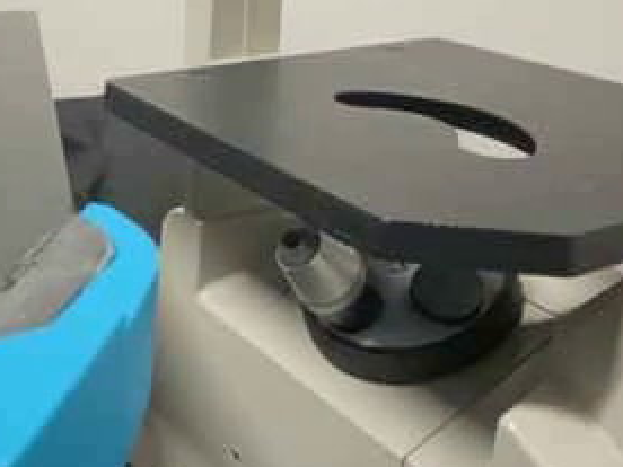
* **depth reading for the spot at column 441, row 407 (cm):** 33.6
* **depth reading for the spot at column 211, row 301 (cm):** 40.3
* **depth reading for the spot at column 195, row 362 (cm):** 41.6
* **depth reading for the spot at column 556, row 296 (cm):** 36.6
